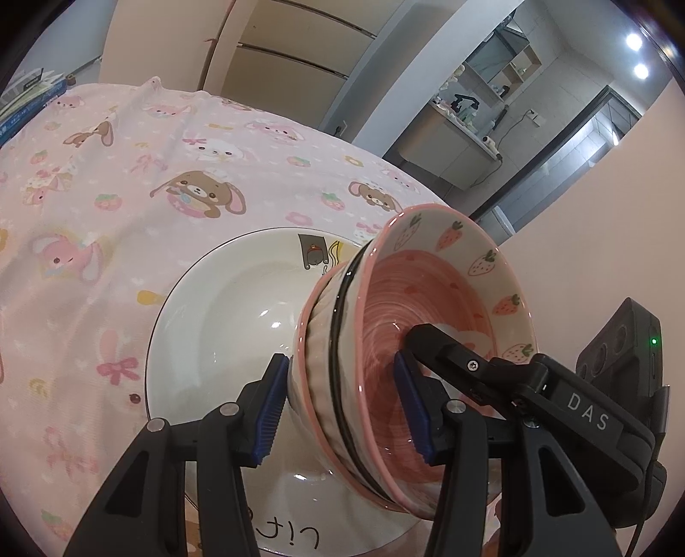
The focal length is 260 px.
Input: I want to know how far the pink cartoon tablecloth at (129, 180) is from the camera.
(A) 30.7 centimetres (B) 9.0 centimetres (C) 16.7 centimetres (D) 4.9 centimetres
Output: (C) 16.7 centimetres
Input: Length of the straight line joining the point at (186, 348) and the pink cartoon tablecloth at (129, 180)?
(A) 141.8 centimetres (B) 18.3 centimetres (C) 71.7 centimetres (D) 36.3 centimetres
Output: (B) 18.3 centimetres
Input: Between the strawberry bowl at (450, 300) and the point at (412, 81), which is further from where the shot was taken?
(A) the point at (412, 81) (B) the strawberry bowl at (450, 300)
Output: (A) the point at (412, 81)
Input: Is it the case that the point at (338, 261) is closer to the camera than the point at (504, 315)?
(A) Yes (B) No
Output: (B) No
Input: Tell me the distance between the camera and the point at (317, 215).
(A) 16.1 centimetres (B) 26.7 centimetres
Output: (B) 26.7 centimetres
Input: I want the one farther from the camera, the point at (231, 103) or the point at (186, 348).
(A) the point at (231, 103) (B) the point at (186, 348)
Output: (A) the point at (231, 103)
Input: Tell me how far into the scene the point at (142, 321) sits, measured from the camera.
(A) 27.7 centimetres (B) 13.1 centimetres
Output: (B) 13.1 centimetres
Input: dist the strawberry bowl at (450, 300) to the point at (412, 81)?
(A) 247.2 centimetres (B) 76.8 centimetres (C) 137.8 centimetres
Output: (C) 137.8 centimetres
